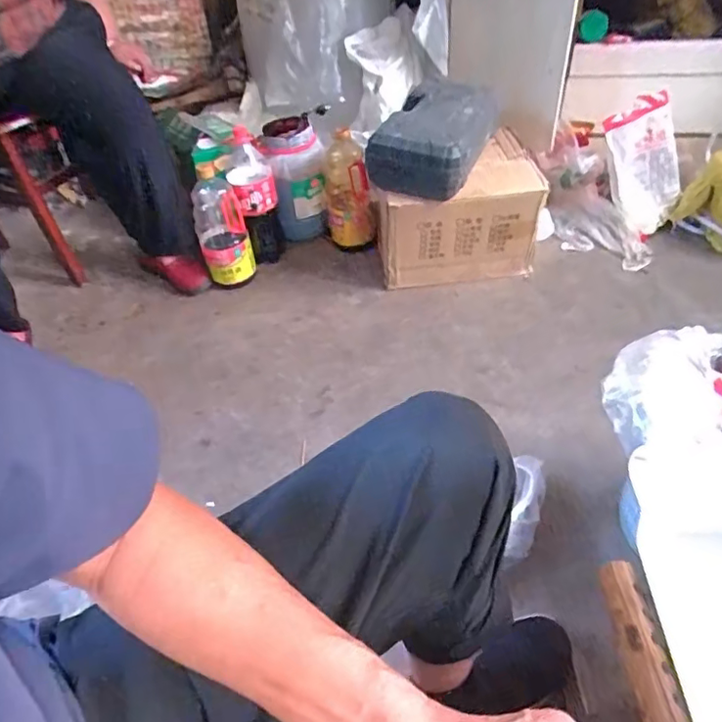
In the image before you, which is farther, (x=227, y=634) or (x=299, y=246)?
(x=299, y=246)

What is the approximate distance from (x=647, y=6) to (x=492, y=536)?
137.5cm

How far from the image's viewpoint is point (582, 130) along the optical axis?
1369 mm

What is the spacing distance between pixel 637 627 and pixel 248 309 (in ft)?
3.270

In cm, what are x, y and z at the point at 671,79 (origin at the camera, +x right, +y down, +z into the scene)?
(72.7, -65.8, 127.5)

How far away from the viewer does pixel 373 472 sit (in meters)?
0.387

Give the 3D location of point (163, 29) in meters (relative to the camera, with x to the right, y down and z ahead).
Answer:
(-0.480, -0.806, 1.327)

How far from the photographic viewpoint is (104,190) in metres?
1.388

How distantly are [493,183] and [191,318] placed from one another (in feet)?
2.402

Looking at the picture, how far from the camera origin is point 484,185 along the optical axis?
1.073 meters

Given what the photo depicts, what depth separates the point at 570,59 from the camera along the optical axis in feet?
4.096

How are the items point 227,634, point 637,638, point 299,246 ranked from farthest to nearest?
point 299,246 → point 637,638 → point 227,634

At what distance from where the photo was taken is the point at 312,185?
1.252m

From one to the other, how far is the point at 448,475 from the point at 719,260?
47.31 inches

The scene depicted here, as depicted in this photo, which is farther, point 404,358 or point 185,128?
point 185,128

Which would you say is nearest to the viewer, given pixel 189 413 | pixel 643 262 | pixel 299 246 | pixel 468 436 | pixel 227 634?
pixel 227 634

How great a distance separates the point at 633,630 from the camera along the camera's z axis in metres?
0.496

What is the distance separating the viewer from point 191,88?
58.67 inches

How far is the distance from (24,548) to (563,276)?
47.56 inches

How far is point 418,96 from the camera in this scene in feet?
3.888

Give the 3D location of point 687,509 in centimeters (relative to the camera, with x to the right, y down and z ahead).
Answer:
(34.0, 15.5, 56.9)

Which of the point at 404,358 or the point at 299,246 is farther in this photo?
the point at 299,246

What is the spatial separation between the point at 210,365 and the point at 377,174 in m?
0.547
